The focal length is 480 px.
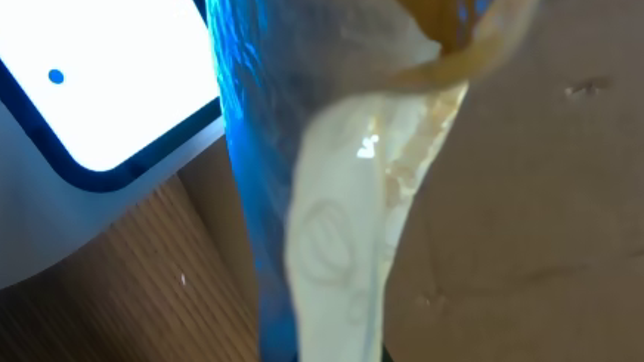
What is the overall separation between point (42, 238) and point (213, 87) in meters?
0.078

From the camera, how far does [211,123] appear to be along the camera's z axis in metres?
0.181

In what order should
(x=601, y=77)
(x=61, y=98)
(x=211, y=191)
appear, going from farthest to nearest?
1. (x=211, y=191)
2. (x=601, y=77)
3. (x=61, y=98)

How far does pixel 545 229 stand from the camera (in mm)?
263

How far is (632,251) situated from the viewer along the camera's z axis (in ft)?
0.832

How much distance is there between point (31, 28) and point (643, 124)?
25.8cm

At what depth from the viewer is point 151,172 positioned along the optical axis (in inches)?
6.29

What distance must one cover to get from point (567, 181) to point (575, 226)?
0.093 ft

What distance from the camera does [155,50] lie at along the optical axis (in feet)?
0.553

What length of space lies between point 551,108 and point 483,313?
135 mm

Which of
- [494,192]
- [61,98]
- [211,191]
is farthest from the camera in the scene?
[211,191]

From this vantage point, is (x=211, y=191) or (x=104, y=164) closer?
(x=104, y=164)

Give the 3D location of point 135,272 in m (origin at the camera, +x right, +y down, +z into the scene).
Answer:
(-0.089, 0.044, 0.236)

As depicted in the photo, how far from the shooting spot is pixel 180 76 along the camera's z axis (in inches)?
6.90

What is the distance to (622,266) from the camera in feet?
0.848

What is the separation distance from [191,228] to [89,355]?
93mm

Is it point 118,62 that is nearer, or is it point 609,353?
point 118,62

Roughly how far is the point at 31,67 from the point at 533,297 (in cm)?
27.3

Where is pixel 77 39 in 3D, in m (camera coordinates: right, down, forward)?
(-0.073, -0.042, 0.149)

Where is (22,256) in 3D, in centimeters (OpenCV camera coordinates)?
(-8.5, 2.2, 14.2)

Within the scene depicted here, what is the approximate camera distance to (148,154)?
160 mm

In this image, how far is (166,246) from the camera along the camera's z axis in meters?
0.260

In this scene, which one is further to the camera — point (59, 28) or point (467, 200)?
point (467, 200)
